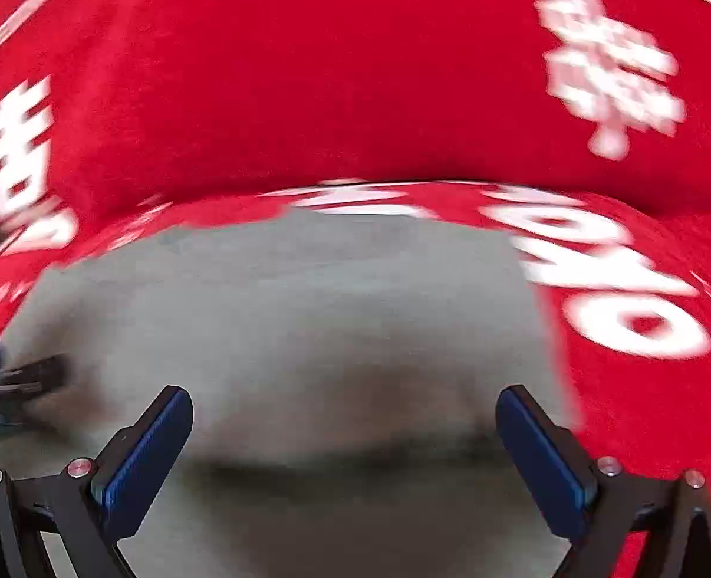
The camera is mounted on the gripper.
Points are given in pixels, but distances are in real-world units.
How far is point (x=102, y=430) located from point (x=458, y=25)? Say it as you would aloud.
four hundred nine millimetres
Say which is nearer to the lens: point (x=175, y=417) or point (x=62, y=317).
point (x=175, y=417)
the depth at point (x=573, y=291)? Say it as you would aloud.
two hundred nineteen millimetres
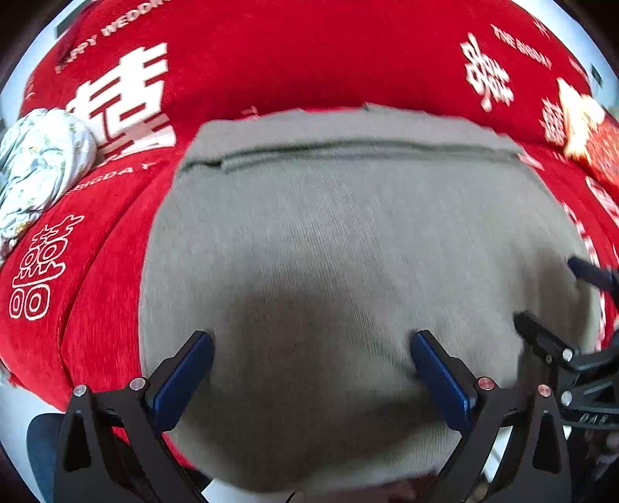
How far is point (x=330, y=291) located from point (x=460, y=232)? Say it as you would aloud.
ninety-six millimetres
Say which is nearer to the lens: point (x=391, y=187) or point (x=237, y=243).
point (x=237, y=243)
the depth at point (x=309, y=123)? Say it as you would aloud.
two hundred fifty-two millimetres
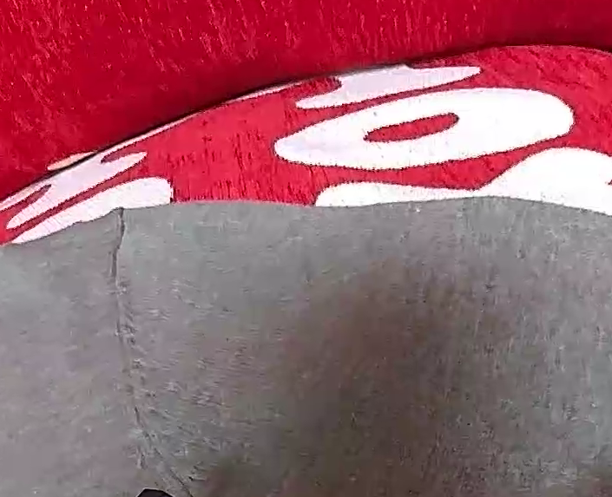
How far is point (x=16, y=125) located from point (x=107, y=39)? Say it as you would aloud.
seventy-nine millimetres
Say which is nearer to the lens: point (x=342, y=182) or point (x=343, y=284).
point (x=343, y=284)
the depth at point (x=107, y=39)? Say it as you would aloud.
two hundred sixty-one millimetres
